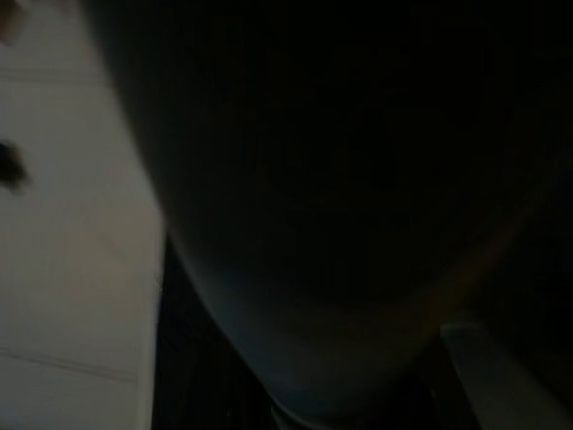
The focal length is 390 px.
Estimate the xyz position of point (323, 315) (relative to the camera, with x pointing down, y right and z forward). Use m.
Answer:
(0.020, 0.008, 0.080)

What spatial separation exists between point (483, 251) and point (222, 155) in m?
0.046

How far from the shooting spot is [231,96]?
2.56 inches

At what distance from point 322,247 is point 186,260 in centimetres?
2.8

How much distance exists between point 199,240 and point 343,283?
29mm

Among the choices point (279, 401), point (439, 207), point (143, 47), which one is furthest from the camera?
point (279, 401)

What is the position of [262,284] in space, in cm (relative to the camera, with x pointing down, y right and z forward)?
(1.4, -0.5, 8.0)

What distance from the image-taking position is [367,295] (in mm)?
68

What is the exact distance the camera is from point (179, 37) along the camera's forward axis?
0.112ft

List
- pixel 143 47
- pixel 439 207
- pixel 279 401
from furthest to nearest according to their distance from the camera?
1. pixel 279 401
2. pixel 439 207
3. pixel 143 47

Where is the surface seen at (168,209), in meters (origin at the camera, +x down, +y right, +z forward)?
(-0.001, -0.016, 0.053)

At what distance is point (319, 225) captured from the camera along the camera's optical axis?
2.85 inches

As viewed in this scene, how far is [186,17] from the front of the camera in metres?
0.034

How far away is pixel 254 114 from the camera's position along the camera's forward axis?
0.066 metres

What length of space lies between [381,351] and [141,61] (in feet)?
0.193

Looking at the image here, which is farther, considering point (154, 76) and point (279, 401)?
point (279, 401)

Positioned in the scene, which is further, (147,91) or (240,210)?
(240,210)

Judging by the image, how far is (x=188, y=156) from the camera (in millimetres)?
70

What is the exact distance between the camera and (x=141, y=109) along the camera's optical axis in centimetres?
3.8

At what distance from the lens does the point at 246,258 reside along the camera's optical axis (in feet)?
0.256

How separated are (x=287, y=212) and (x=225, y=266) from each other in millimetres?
18
